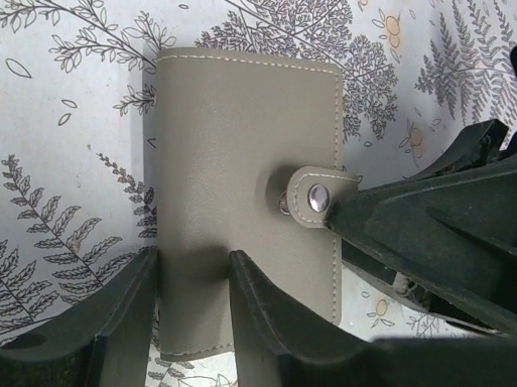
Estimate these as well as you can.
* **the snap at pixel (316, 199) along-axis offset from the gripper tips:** 16 mm.
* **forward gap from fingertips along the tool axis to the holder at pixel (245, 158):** 27 mm.
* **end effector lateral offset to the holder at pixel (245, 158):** 18 mm to the right.
